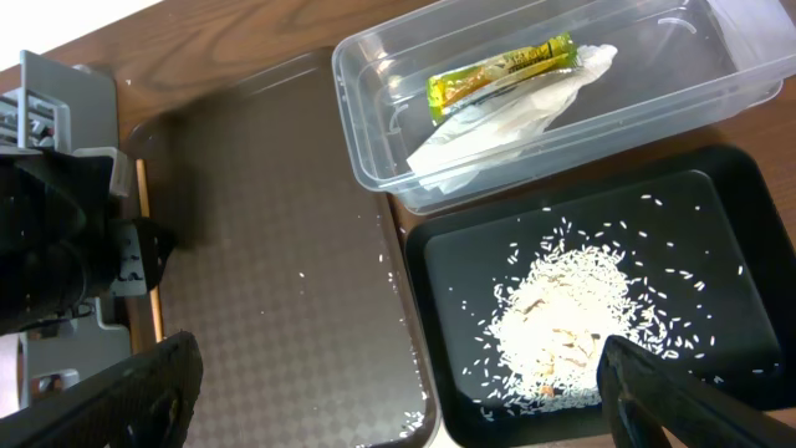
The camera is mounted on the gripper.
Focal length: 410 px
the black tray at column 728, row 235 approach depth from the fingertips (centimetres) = 21.7
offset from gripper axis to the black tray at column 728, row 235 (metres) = right 0.266, down 0.072
